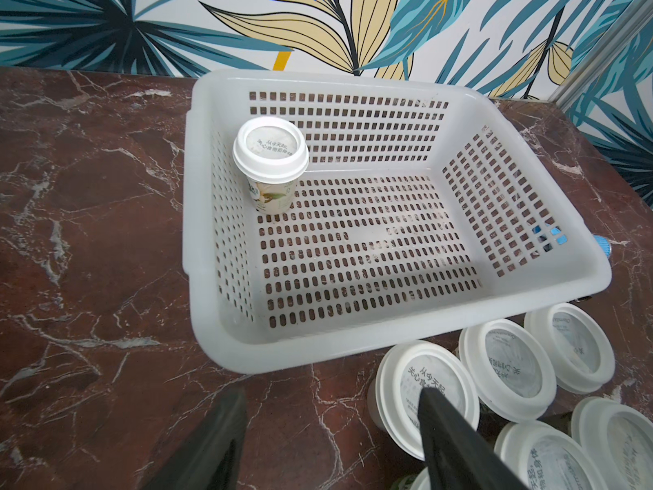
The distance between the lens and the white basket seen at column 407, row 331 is 0.173m.
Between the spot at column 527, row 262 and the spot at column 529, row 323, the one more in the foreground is the spot at column 529, row 323.
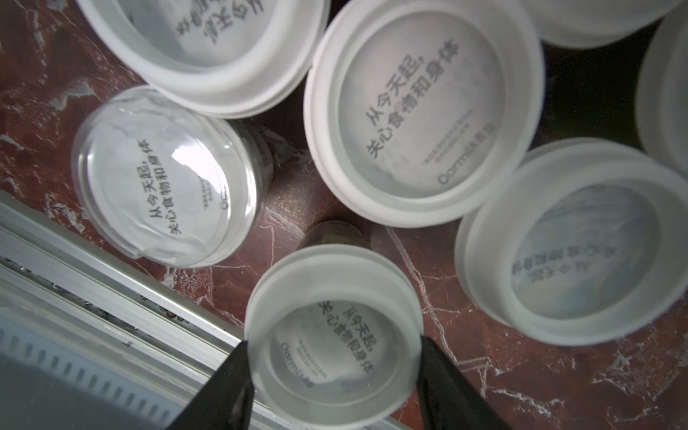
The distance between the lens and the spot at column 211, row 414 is 0.061m.
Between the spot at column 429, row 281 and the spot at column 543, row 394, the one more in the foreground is the spot at column 429, row 281.
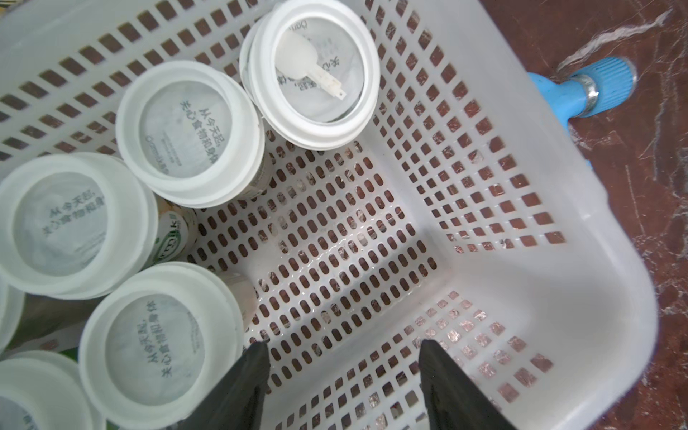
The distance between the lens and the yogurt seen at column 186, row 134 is 0.131m.
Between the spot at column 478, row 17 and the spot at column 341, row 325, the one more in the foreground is the spot at column 478, row 17.
